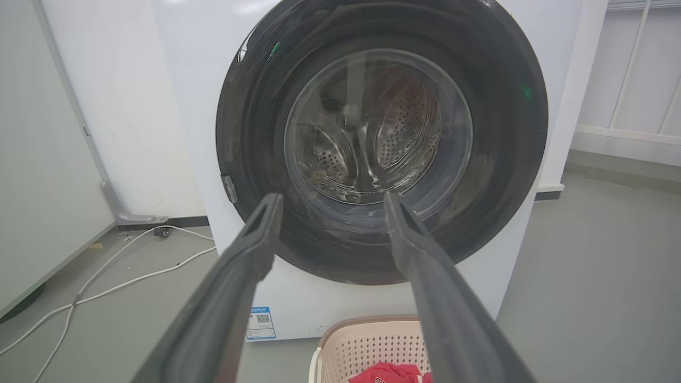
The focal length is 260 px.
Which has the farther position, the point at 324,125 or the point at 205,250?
the point at 205,250

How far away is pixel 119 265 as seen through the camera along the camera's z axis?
0.948 meters

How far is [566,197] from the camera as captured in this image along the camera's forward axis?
3.864ft

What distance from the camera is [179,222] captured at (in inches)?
44.83

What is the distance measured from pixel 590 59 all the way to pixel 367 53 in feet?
3.605

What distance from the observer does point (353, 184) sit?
511mm

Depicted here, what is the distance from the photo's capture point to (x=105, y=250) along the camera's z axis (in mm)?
1029

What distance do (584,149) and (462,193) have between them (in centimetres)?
162.7

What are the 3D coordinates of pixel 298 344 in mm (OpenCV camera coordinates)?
(-97, 392, 625)

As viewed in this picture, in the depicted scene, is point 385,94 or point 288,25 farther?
point 385,94

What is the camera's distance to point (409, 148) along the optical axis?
1.594ft

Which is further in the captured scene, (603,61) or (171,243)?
(603,61)

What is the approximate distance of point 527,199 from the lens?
1.572ft

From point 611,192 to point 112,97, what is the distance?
2.144 metres

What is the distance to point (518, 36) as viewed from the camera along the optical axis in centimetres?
31.9

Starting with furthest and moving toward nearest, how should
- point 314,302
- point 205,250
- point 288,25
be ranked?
point 205,250
point 314,302
point 288,25

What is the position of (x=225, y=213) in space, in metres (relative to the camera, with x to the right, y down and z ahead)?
(-0.200, 0.054, 0.463)

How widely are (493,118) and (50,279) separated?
1.434 metres

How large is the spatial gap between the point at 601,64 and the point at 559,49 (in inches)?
56.78

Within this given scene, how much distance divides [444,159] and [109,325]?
0.979 m

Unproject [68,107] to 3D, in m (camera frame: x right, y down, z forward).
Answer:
(-0.962, -0.270, 0.888)

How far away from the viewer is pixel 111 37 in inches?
32.62

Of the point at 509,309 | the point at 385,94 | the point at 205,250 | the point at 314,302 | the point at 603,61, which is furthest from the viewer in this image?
the point at 603,61
